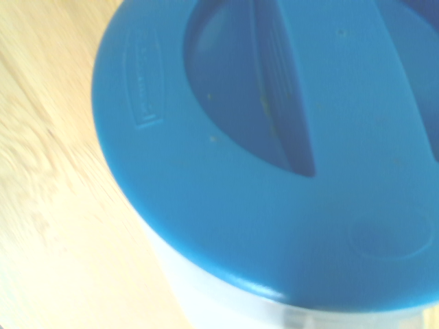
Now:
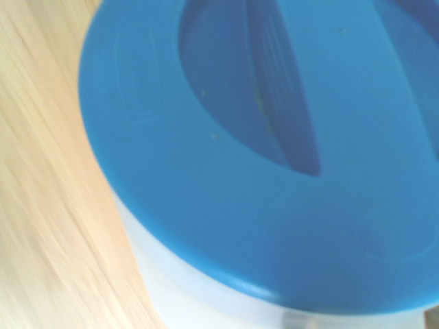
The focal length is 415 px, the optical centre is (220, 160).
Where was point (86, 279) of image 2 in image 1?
[49, 172]
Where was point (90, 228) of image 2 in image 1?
[45, 102]
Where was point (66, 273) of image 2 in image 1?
[21, 162]
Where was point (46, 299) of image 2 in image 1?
[0, 195]
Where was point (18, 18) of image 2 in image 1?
out of view
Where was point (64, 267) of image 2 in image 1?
[18, 155]
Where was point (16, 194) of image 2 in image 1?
out of view
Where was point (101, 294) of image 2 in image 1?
[71, 191]
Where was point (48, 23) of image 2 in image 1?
out of view
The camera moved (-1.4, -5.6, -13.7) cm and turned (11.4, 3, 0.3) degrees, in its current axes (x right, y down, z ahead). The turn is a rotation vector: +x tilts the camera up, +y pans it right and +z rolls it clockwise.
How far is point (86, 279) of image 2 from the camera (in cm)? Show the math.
Same point in image 1: (49, 172)
Lens distortion: small
With the camera's turn undone = (49, 172) rotated by (-11.4, -3, -0.3) degrees = (18, 259)
Disparity in x = 18 - 86 = -68 px
Pixels from centre = 18 - 220 = -202 px
Depth = (focal length * move right - pixels from centre * move ahead) / disparity = (415 * (-1.4) - (-202) * (-13.7)) / (-68) = (-581 - 2767.4) / (-68) = -3348.4 / (-68) = 49.2 cm
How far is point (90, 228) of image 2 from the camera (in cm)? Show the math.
Same point in image 1: (45, 102)
Lens distortion: small
With the camera's turn undone = (45, 102) rotated by (-11.4, -3, -0.3) degrees = (20, 186)
Disparity in x = 20 - 90 = -70 px
Pixels from centre = 20 - 220 = -200 px
Depth = (focal length * move right - pixels from centre * move ahead) / disparity = (415 * (-1.4) - (-200) * (-13.7)) / (-70) = (-581 - 2740) / (-70) = -3321 / (-70) = 47.4 cm
